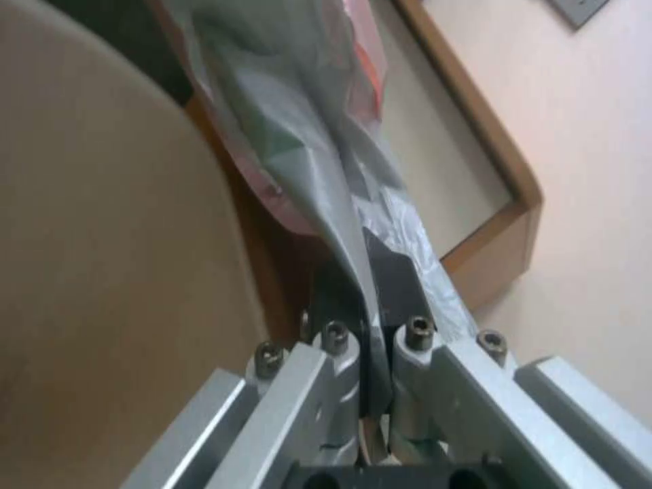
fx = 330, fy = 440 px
- distance camera to pixel (525, 333): 53.5 centimetres
- nearer item, pixel (631, 116) vs pixel (512, 75): pixel (631, 116)
- farther of pixel (528, 206) and pixel (517, 333): pixel (517, 333)
- pixel (610, 282) camera depth: 48.9 centimetres
- Euclidean distance pixel (610, 282) to pixel (631, 116): 19.8 centimetres
